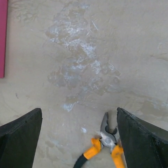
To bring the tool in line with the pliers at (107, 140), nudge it right.
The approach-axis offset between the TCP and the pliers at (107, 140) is 0.5 in.
